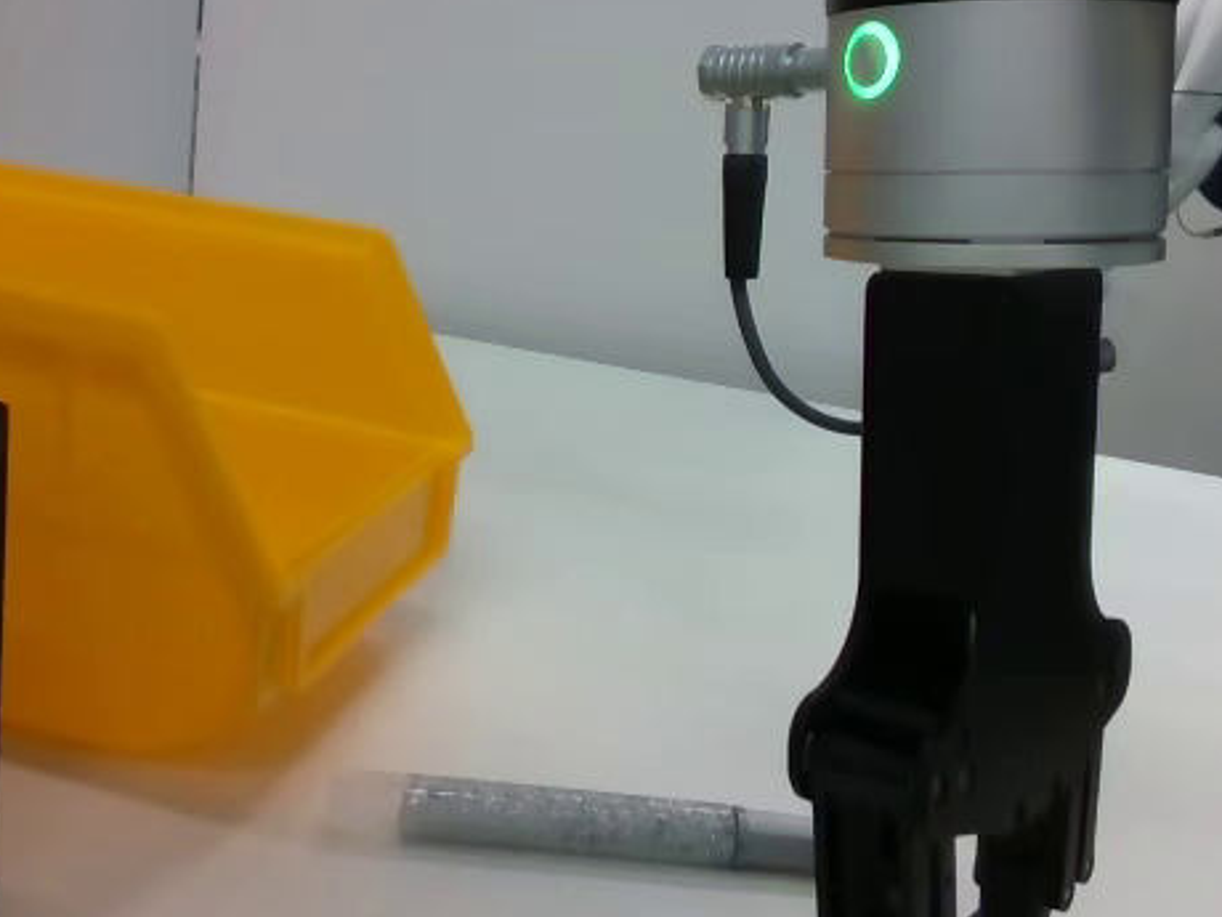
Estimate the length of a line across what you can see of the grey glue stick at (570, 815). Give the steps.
Physical span ≈ 1.5 cm
Opposite edges: (567, 857), (573, 791)
Span in pixels = √((573 − 567)² + (857 − 791)²) = 66 px
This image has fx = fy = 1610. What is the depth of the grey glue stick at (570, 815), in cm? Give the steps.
Depth = focal length × physical span / span in pixels = 1610 × 1.5 / 66 = 36.6 cm
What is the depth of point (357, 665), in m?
0.478
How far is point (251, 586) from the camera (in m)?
0.378
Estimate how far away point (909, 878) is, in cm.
26.2
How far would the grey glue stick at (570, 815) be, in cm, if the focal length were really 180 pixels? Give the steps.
Depth = focal length × physical span / span in pixels = 180 × 1.5 / 66 = 4.1 cm
